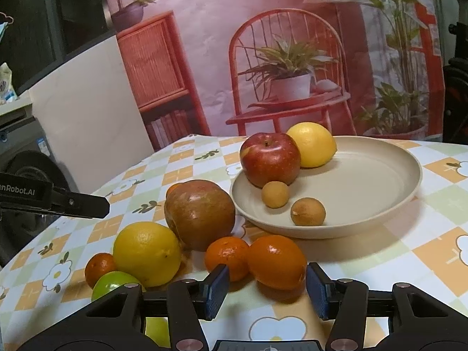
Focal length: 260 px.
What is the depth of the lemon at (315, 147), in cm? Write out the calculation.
Actual size ≈ 5.8 cm
Edge pixels: (304, 122), (323, 165)
Size in the image = √((323 - 304)² + (165 - 122)²) = 47 px
Distance from the camera = focal length × actual size / size in the image = 260 × 5.8 / 47 = 32.1 cm
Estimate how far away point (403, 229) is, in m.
0.200
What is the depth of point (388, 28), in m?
0.768
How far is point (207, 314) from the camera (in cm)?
9.9
